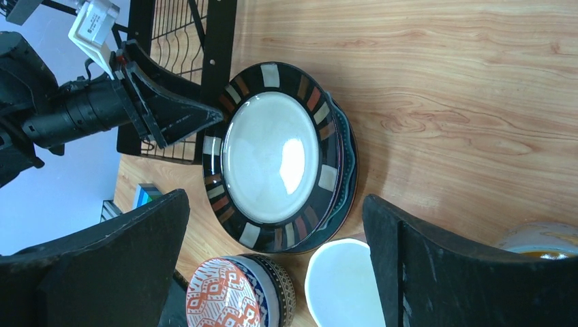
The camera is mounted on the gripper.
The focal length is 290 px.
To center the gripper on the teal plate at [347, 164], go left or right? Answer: right
